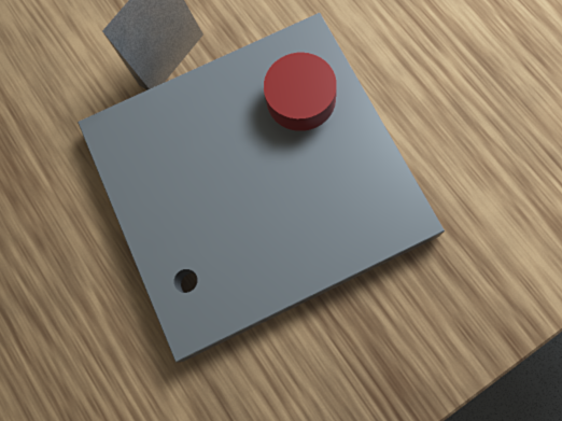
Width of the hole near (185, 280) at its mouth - 0.6 inches
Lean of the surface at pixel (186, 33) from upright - 13°
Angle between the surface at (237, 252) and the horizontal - 0°
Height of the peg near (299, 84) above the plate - 0.7 inches
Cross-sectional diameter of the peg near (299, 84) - 1.9 inches
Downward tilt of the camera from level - 73°
